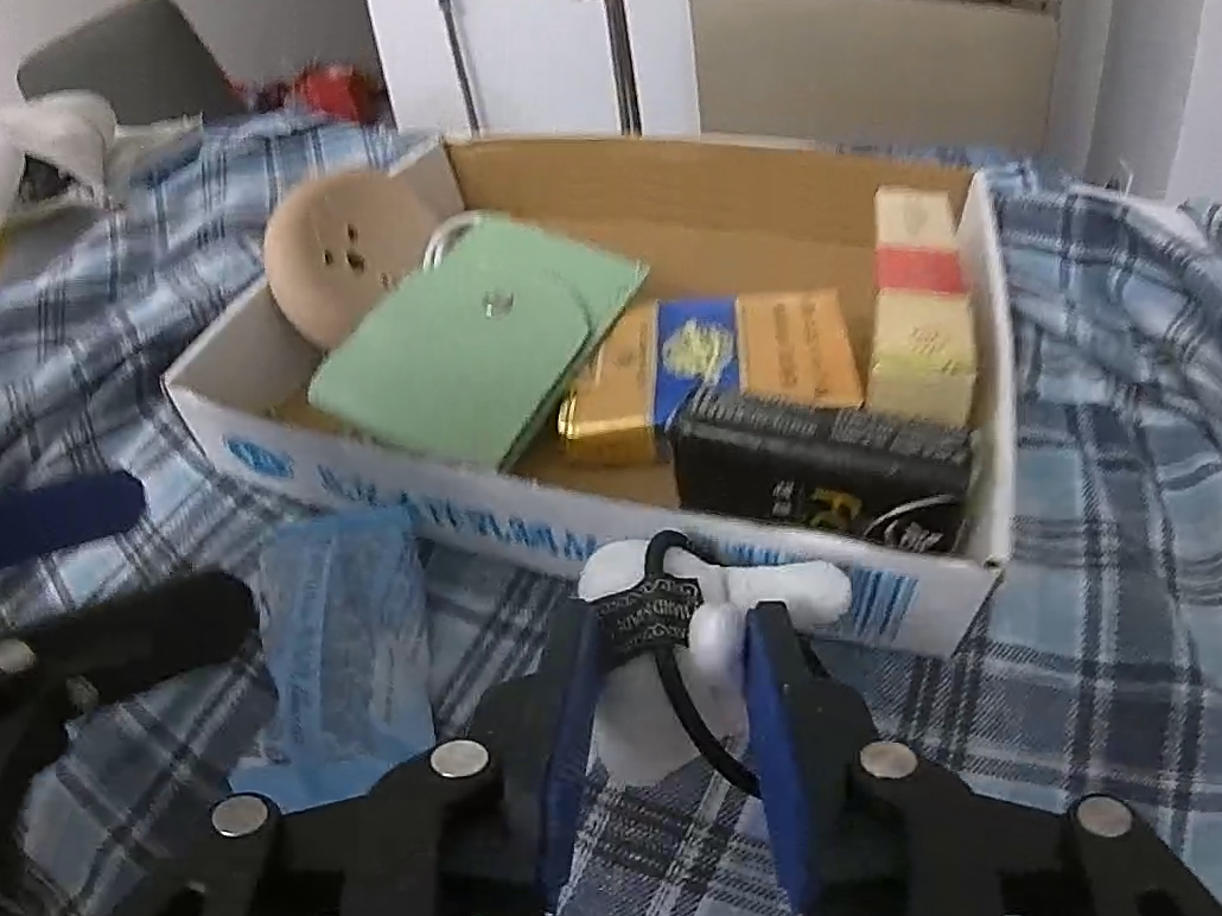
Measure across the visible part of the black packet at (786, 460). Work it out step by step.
Real span ~ 6.3 cm
Opposite edges: (670, 438), (967, 496)
Span in the image = sqrt((967 - 670)**2 + (496 - 438)**2) = 303 px
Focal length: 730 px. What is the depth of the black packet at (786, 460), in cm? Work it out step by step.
Depth = focal length * real span / span in the image = 730 * 6.3 / 303 = 15.2 cm
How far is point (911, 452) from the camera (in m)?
0.139
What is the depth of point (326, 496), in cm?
19.6
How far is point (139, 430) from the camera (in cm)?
24.4
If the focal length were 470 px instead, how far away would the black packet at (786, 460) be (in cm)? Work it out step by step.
Depth = focal length * real span / span in the image = 470 * 6.3 / 303 = 9.8 cm
